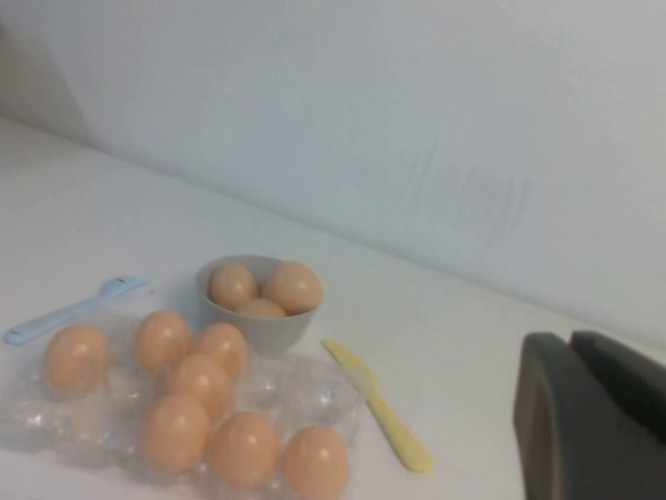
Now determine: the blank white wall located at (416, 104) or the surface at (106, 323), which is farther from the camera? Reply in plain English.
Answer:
The blank white wall located at (416, 104) is deeper.
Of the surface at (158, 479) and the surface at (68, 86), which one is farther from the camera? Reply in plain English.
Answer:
My answer is the surface at (68, 86).
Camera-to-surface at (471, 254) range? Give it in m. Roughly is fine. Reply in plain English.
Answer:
Maybe 0.79 meters.
